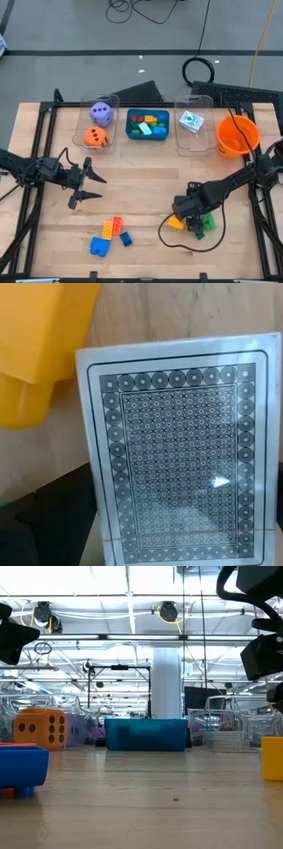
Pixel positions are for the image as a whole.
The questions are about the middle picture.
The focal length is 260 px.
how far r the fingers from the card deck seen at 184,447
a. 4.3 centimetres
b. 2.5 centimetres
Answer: b. 2.5 centimetres
